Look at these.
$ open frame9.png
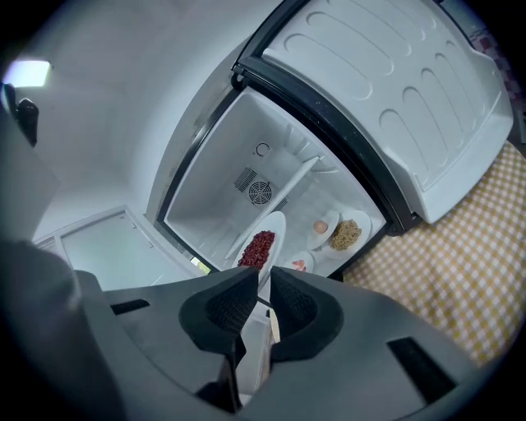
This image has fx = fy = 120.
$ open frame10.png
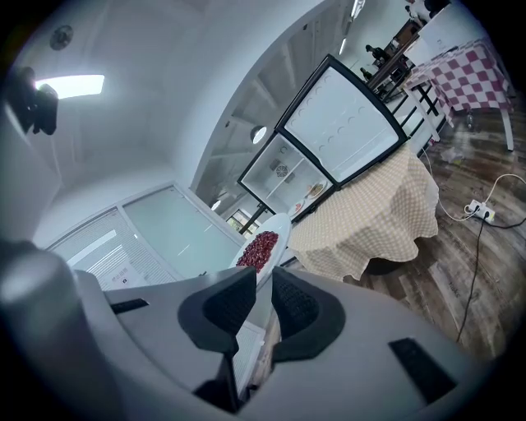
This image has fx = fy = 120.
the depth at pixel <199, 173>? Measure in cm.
About 198.3 cm from the camera.
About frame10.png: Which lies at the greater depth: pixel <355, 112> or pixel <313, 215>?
Pixel <313, 215> is further.
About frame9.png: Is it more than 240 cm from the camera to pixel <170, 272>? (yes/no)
no
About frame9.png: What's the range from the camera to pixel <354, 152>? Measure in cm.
Roughly 15.5 cm.
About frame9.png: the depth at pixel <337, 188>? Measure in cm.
30.5 cm or so.
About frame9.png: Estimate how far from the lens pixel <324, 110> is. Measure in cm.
Maybe 13.8 cm.
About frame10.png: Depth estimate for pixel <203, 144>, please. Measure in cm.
Pixel <203, 144> sits about 161.7 cm away.
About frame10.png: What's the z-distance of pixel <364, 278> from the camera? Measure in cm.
77.1 cm, roughly.
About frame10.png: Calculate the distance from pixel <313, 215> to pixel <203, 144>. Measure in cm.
Roughly 179.6 cm.
